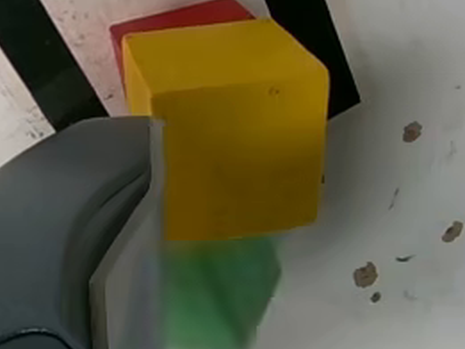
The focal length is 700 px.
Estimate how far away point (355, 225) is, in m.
0.274
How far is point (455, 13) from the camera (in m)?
0.235
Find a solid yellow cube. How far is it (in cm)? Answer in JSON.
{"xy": [239, 95], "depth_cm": 14.8}
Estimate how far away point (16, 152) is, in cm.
23.2
